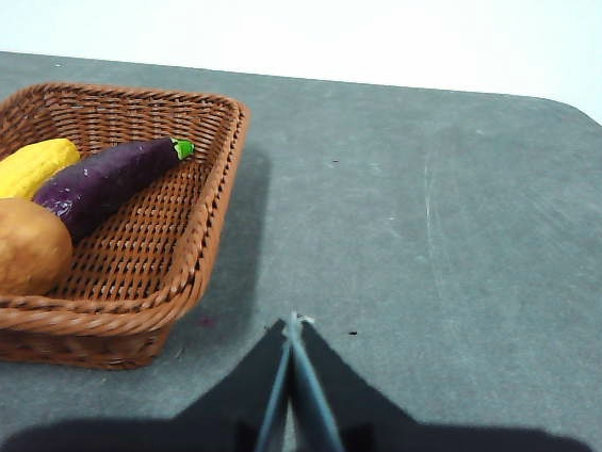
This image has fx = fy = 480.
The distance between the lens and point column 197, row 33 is 26.9 in.
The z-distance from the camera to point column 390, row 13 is 26.2 in.
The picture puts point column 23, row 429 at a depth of 8.8 in.
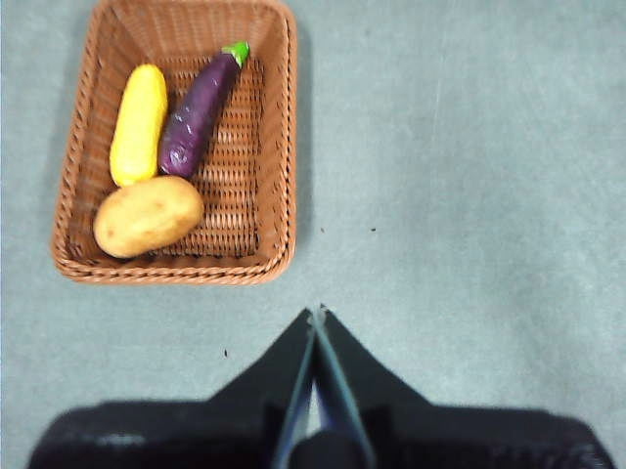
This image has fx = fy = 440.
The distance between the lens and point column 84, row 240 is 14.9 in.
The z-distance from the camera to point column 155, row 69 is 17.0 in.
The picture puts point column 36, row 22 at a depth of 19.1 in.
